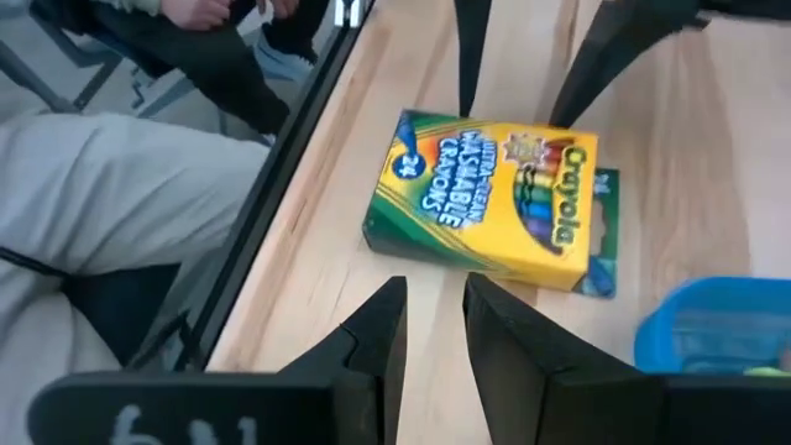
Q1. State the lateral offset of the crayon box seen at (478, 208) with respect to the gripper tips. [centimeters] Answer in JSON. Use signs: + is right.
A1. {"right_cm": 2.5}

